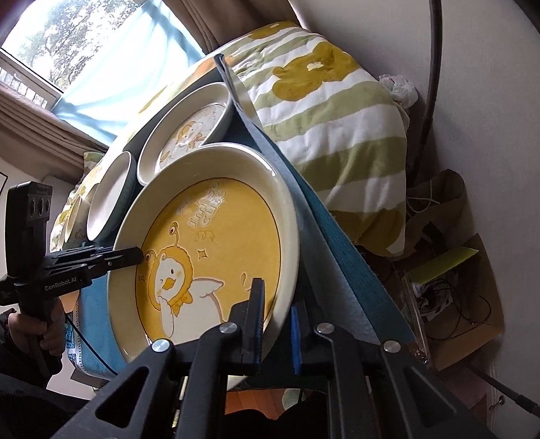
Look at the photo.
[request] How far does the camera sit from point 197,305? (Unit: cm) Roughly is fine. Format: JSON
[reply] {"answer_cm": 15}
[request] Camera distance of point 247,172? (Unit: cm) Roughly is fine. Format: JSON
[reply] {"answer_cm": 15}
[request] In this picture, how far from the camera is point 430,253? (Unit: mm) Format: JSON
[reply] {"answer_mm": 652}
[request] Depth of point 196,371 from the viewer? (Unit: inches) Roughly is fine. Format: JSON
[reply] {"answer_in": 2}
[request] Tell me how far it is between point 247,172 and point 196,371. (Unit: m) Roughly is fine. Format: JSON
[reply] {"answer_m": 0.13}
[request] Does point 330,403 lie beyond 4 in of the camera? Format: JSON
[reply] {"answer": false}
